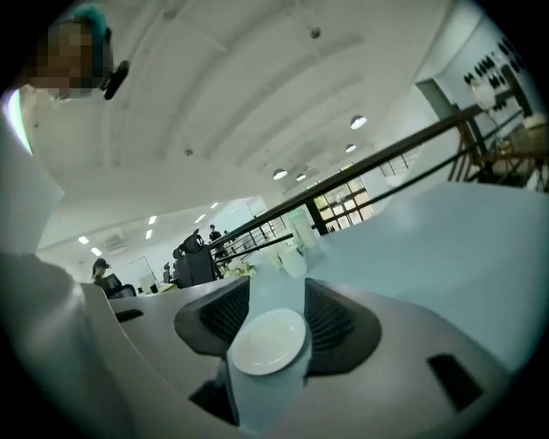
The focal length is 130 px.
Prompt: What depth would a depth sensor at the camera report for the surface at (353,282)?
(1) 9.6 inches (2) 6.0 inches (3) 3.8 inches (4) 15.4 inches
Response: 1

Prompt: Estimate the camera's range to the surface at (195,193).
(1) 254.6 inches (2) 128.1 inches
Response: 2

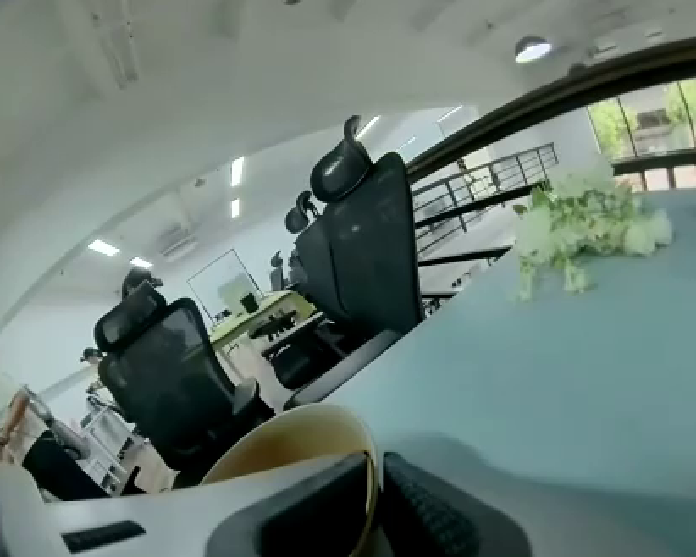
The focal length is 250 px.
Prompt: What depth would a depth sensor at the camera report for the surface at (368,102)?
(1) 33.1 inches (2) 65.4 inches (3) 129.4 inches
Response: 3

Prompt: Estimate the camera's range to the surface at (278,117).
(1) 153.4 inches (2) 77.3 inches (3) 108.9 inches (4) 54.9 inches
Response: 3

